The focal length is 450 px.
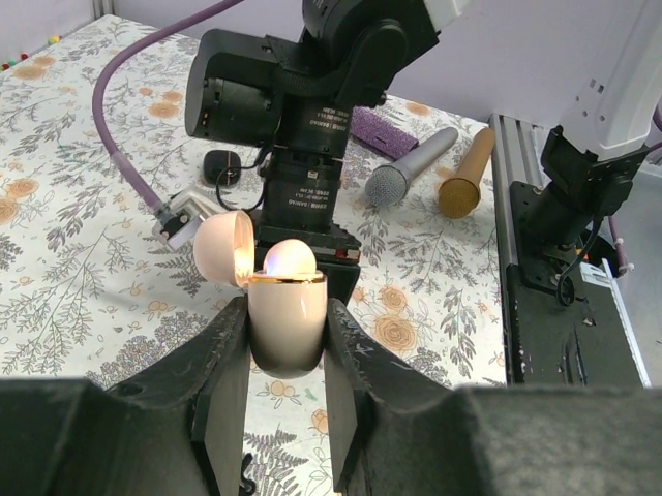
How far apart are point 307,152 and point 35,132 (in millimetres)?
402

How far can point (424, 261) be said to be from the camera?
1.660 ft

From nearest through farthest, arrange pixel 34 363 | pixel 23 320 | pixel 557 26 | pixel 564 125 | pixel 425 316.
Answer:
1. pixel 34 363
2. pixel 23 320
3. pixel 425 316
4. pixel 564 125
5. pixel 557 26

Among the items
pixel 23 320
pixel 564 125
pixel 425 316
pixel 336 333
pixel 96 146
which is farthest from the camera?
pixel 96 146

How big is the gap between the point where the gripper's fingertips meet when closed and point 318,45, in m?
0.217

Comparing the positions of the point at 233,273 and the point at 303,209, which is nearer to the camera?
the point at 233,273

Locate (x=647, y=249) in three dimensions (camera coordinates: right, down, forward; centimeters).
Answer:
(41.3, 0.2, 61.6)

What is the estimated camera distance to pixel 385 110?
29.03 inches

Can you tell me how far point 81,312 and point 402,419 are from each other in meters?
0.390

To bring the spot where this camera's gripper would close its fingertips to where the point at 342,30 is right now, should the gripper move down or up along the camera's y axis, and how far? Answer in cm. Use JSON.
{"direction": "up", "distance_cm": 15.0}

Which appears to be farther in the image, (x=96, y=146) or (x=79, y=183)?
(x=96, y=146)

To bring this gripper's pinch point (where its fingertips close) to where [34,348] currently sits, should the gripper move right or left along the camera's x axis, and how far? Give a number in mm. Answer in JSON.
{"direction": "left", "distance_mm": 221}

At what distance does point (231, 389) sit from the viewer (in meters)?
0.097

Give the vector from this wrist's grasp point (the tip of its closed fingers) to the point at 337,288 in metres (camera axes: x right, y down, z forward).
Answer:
(0.020, 0.012, 0.207)

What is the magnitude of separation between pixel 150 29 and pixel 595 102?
709 mm

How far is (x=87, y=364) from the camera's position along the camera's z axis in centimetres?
33.4

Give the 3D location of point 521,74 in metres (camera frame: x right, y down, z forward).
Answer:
(0.314, -0.286, 0.763)

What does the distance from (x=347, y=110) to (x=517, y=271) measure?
31.9 cm

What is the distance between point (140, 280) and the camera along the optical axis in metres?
0.400

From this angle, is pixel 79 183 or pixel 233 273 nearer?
pixel 233 273

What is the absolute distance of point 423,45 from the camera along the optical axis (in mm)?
288

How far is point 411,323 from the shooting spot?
1.446ft

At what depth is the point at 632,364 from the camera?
463mm

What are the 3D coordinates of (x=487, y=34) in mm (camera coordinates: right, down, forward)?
(248, -340, 731)

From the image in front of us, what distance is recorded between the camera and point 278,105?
29.5 centimetres

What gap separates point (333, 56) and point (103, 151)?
36.3 centimetres

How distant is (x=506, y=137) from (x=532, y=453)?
79.5cm
